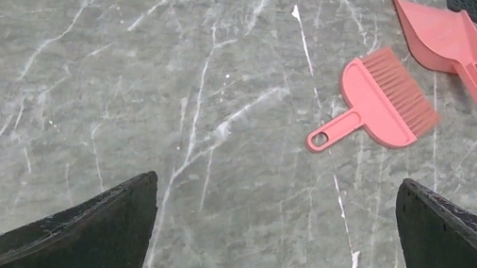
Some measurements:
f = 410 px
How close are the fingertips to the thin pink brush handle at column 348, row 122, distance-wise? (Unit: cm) 31.2 centimetres away.
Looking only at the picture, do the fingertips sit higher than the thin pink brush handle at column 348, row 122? No.
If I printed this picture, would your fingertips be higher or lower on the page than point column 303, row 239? In the picture, the fingertips appear higher than point column 303, row 239.
